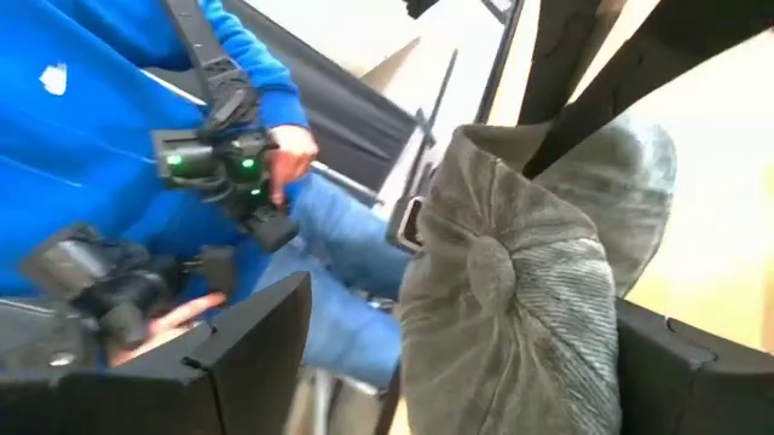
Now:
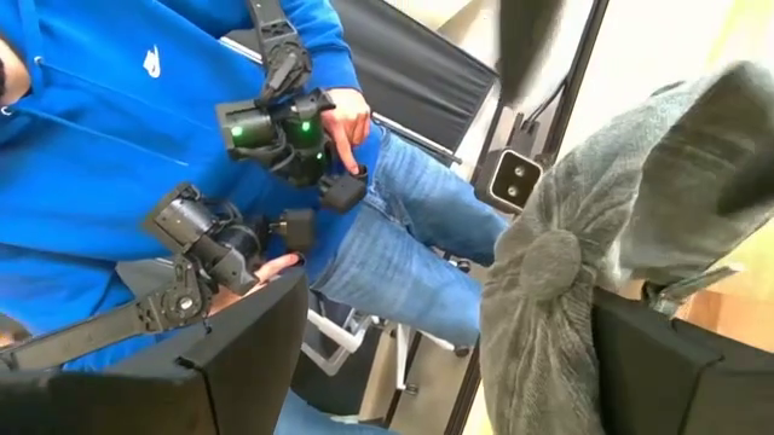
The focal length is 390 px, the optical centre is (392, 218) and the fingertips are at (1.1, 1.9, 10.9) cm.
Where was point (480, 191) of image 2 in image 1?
[390, 236]
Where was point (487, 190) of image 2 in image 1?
[397, 235]
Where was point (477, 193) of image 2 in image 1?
[387, 238]
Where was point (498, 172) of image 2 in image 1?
[409, 218]
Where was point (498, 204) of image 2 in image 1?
[406, 248]
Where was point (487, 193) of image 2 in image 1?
[397, 238]
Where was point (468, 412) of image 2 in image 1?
out of view
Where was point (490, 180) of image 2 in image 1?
[400, 226]
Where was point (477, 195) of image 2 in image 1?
[387, 239]
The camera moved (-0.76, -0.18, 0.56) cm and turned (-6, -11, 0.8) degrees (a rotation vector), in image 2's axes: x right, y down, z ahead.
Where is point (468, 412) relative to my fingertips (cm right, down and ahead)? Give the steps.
Match in image 1: out of view, so can't triangulate
Depth ≈ 32.7 cm
Right of the camera = (x - centre x) * depth / focal length = (468 - 392) * 32.7 / 390 = 6.4 cm
Down from the camera = (y - centre y) * depth / focal length = (412 - 218) * 32.7 / 390 = 16.3 cm
From the fingertips = (right, down, depth) - fingertips = (6.4, 16.3, 32.7) - (1.1, 1.9, 10.9) = (5.3, 14.4, 21.8) cm
Is that point where the fingertips would close? no
